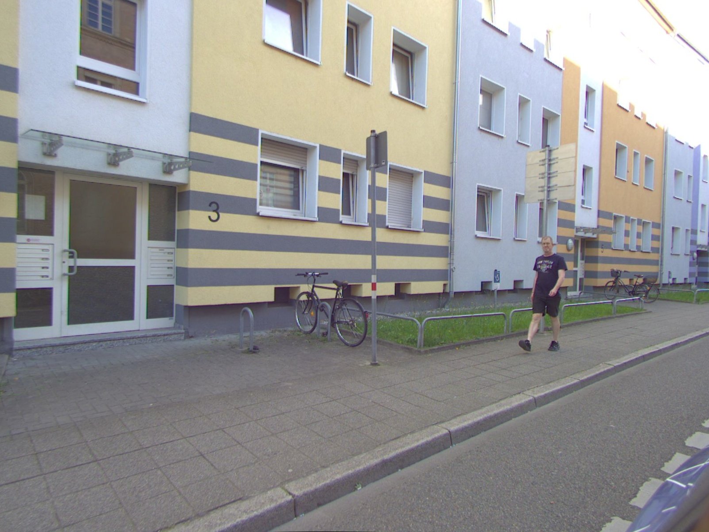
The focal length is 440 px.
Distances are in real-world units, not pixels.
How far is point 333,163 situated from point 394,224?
2.03m

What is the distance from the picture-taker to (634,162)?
1913 cm

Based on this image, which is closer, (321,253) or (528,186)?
(321,253)

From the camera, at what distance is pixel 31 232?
17.6 feet

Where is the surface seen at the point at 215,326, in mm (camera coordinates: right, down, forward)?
(-2217, 916, 6878)

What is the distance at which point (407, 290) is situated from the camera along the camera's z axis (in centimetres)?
1026

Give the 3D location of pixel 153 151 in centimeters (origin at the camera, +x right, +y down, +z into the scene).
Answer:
(-284, -155, 602)

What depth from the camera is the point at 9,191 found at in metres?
4.82

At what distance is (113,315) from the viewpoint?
6.04 metres

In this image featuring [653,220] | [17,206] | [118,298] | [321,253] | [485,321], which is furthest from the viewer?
[653,220]

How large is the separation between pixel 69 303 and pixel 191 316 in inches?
64.0

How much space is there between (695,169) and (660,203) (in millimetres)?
4826

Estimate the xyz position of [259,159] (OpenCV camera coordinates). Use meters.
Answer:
(-1.57, -1.69, 7.18)

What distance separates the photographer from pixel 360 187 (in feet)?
30.1

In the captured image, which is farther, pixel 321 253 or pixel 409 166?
pixel 409 166

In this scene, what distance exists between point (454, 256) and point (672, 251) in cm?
1760

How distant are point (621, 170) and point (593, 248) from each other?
13.5 feet

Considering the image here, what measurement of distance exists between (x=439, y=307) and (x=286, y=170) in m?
5.17

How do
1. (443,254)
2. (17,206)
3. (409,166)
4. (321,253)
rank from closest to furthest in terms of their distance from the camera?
(17,206), (321,253), (409,166), (443,254)

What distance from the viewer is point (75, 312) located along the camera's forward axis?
5738 millimetres

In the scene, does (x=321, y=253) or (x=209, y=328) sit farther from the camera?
(x=321, y=253)

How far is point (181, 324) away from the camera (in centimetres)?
659

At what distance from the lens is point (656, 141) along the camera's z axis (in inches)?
818
